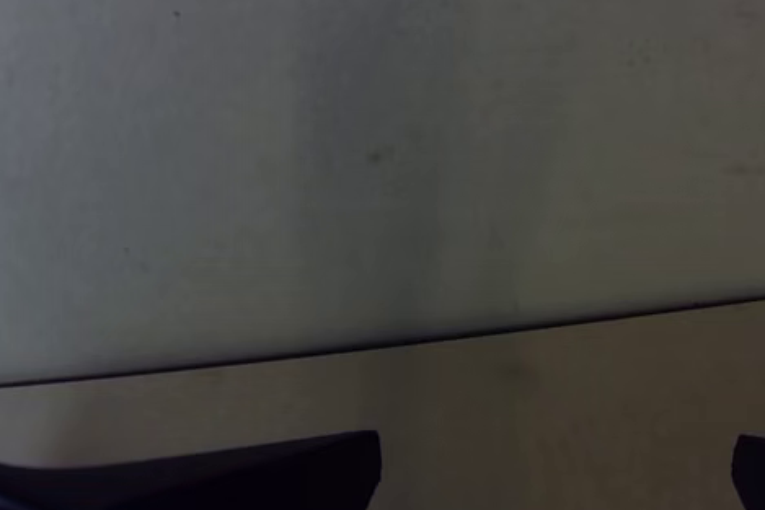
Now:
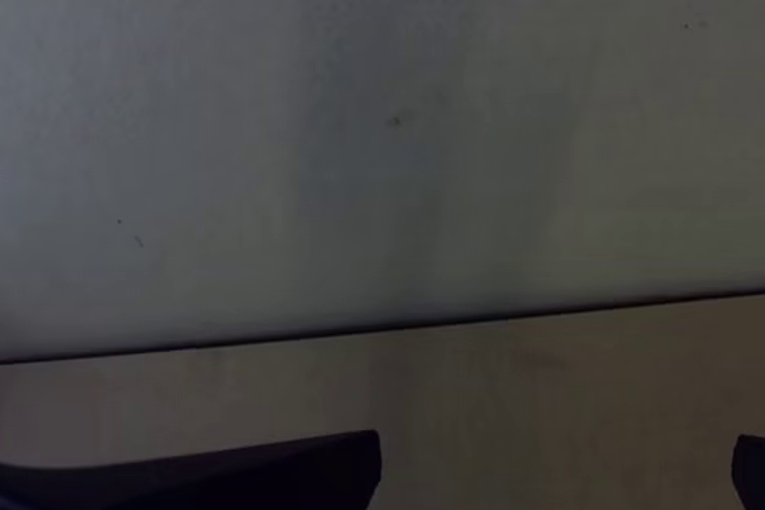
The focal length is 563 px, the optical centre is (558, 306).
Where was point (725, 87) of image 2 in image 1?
[676, 116]
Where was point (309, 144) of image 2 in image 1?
[307, 178]
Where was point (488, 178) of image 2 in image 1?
[468, 206]
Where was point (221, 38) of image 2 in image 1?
[227, 84]
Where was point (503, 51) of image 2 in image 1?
[476, 93]
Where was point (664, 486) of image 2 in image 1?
[636, 482]
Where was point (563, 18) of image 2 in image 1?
[528, 63]
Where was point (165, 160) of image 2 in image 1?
[176, 193]
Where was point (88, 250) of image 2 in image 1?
[102, 275]
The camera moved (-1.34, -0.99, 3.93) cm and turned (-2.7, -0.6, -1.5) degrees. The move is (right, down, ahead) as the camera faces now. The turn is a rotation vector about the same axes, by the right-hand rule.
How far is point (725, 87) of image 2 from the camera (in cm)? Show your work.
In image 1: (676, 116)
Lens distortion: too large to triangulate
Estimated depth: about 30.8 cm
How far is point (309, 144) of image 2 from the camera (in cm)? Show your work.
In image 1: (307, 178)
Lens distortion: too large to triangulate
Estimated depth: about 31.4 cm
